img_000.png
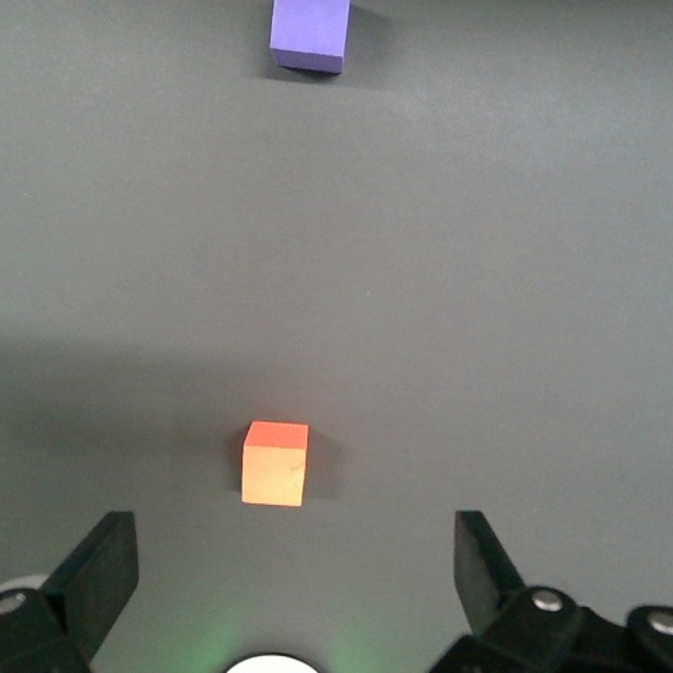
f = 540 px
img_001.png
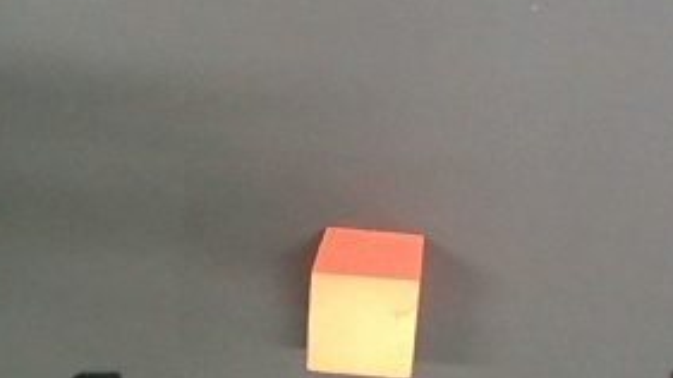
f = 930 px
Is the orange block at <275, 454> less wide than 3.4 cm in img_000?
No

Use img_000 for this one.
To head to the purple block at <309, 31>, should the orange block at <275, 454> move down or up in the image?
Up

